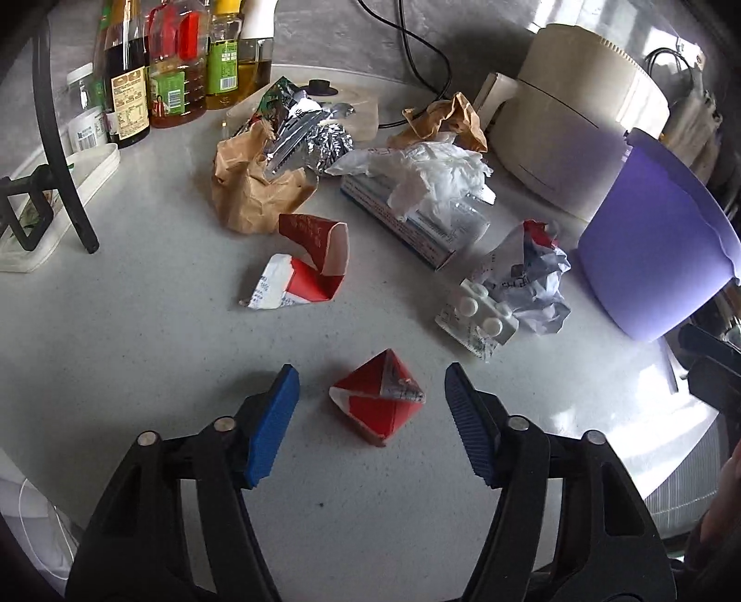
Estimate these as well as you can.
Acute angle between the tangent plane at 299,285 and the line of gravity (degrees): 51°
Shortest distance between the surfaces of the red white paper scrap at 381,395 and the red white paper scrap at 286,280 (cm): 4.4 cm
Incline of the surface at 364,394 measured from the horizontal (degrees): 20°
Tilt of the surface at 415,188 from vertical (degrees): 29°
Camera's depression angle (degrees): 53°
